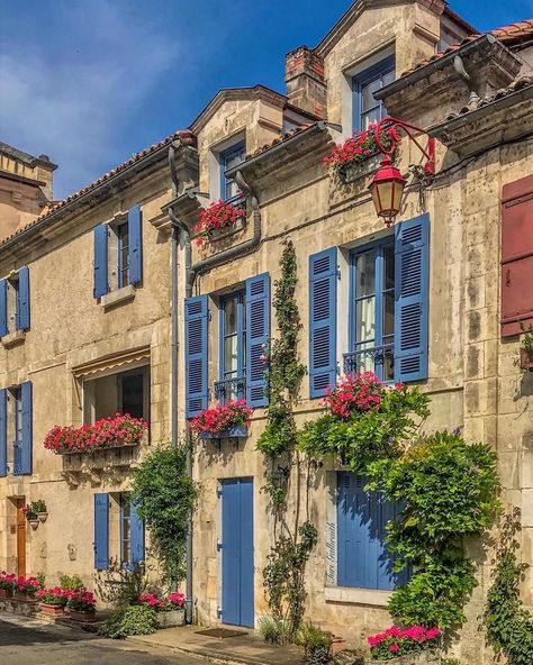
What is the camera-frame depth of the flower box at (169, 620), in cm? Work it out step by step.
Opposite edges: (157, 620), (185, 616)
Physical size across the view ~ 38.8 cm
Apparent size = sqrt((185 - 157)**2 + (620 - 616)**2) = 28 px
Focal length ~ 870 px
Distance from the camera = focal length * physical size / apparent size = 870 * 38.8 / 28 = 1205.6 cm
